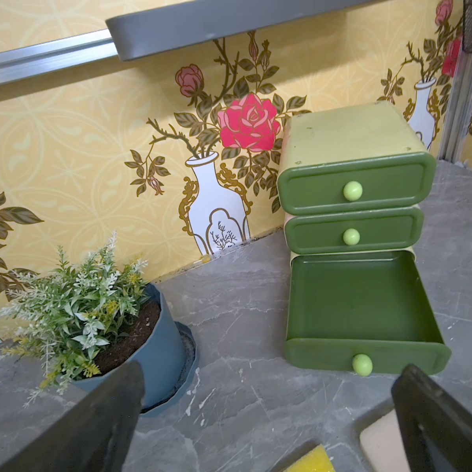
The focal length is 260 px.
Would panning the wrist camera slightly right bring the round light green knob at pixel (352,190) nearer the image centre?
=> yes
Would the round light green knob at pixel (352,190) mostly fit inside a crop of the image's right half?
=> yes
